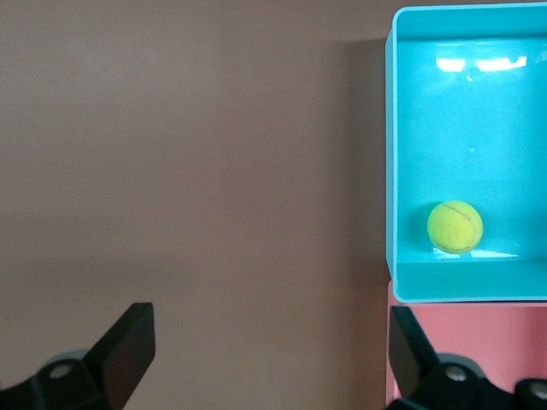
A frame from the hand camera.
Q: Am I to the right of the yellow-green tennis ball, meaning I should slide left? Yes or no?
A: no
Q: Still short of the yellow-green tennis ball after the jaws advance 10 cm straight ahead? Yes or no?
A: yes
